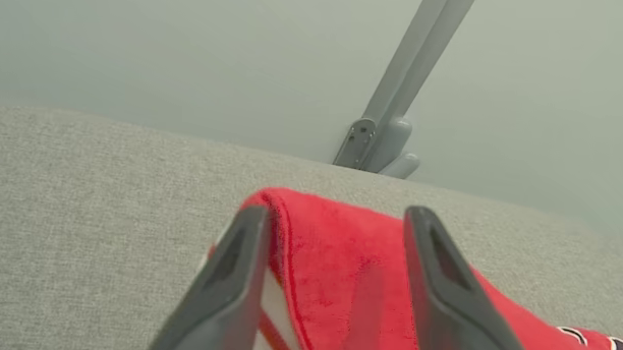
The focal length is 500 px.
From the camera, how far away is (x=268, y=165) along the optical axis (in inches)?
13.53

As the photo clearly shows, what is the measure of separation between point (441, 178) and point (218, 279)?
0.756m

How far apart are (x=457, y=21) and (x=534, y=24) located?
0.351 ft

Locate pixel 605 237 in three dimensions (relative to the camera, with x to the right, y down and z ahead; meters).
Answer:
(0.266, 0.057, 0.442)

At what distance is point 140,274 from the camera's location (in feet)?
0.763

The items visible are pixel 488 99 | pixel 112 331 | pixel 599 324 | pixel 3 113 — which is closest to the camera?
pixel 112 331

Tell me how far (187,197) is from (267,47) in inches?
14.01

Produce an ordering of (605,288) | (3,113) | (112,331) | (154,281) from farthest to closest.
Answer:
(605,288)
(3,113)
(154,281)
(112,331)

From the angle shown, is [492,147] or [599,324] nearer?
[599,324]

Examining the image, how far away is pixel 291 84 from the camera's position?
63.8cm

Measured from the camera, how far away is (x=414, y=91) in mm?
681

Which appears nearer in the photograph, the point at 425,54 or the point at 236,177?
the point at 236,177

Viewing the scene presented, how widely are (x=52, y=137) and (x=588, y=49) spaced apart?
2.194 feet

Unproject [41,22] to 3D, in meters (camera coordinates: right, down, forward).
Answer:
(-0.289, -0.163, 0.540)

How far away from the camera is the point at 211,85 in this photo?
62.1cm

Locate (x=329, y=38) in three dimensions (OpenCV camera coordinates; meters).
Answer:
(0.022, -0.163, 0.602)

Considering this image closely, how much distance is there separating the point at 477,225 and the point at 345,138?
1.150ft

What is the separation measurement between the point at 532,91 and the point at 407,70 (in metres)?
0.199

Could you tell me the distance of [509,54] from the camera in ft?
2.181

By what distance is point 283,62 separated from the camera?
615 mm

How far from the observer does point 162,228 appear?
258 millimetres

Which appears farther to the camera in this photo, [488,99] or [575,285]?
[488,99]

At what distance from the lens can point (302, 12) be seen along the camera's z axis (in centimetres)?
57.7
